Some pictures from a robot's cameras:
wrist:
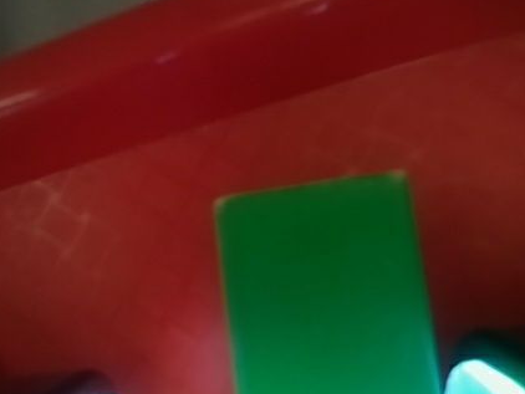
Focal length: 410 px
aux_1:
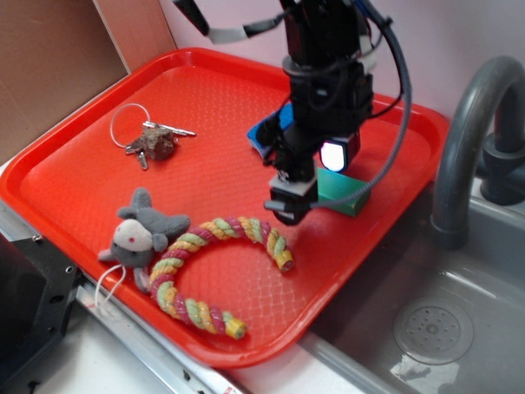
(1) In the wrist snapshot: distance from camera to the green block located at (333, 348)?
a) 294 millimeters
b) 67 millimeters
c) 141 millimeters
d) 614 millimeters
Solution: b)
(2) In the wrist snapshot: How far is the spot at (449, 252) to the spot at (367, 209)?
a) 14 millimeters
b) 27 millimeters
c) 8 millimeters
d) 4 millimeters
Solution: b)
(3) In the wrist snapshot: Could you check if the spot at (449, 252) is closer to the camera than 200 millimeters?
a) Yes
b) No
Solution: a)
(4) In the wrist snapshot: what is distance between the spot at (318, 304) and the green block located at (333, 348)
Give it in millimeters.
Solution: 8 millimeters
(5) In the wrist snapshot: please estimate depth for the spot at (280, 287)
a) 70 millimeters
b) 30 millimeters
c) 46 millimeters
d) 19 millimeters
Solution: a)
